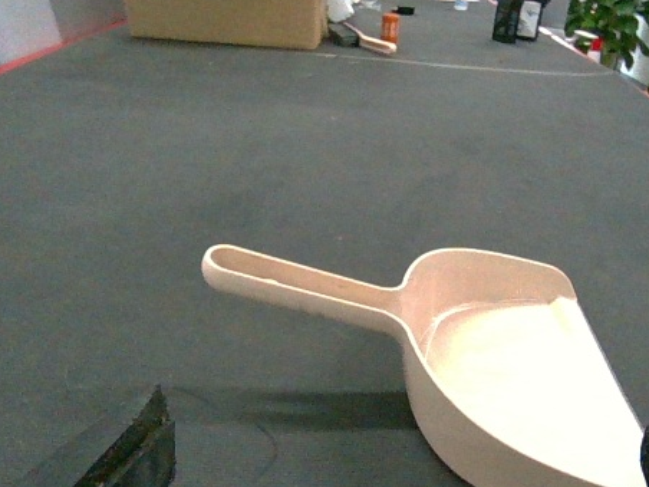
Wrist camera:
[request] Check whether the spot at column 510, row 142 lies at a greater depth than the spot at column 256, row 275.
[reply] Yes.
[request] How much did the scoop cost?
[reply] The photo can't tell me that.
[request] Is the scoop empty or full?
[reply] It looks empty.
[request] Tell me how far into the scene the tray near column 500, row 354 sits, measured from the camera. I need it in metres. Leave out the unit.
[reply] 0.412
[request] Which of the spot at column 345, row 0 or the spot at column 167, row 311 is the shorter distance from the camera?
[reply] spot at column 167, row 311
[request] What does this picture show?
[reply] A pale scoop with a handle lies on a dark grey surface, with a cardboard box, an orange container, a plant and other items in the background.
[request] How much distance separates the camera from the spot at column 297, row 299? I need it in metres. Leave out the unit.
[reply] 0.370
